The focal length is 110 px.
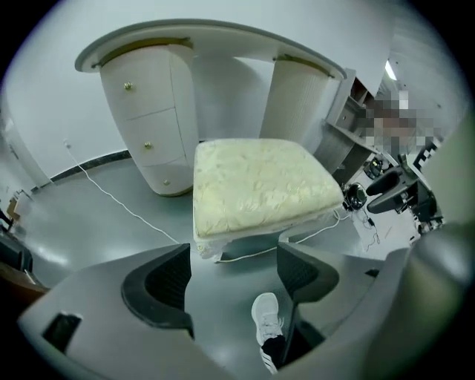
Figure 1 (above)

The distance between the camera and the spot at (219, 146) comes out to 26.6 cm.
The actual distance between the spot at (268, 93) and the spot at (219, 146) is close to 46.3 cm.
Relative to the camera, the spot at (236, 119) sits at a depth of 62.7 cm.
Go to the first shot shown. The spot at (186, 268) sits 7.3 cm from the camera.
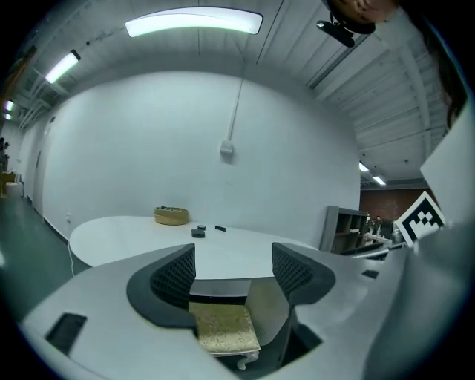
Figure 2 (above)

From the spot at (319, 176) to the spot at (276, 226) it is 68.8 cm.
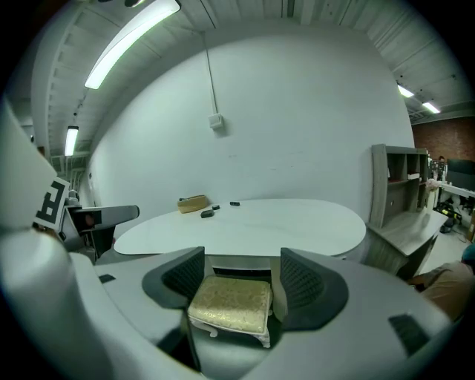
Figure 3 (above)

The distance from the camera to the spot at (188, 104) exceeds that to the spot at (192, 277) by 67.1 cm.
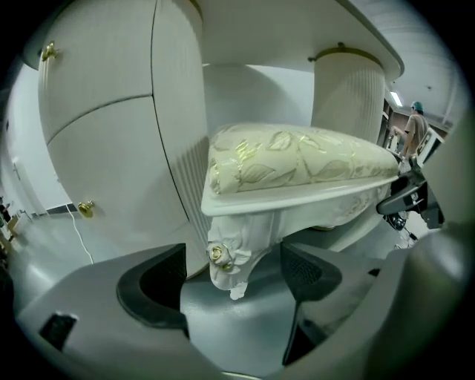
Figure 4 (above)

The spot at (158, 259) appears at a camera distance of 5.2 cm.
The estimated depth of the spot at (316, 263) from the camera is 4.4 cm.
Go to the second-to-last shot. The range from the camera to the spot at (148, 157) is 92.2 cm.
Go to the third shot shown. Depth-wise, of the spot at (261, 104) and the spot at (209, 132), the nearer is the spot at (261, 104).
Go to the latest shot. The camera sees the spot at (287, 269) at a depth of 6.9 cm.
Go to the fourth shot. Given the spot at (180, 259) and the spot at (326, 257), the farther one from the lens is the spot at (180, 259).
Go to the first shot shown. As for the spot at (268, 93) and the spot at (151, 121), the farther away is the spot at (268, 93).
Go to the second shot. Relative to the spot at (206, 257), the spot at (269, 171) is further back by 52.6 cm.
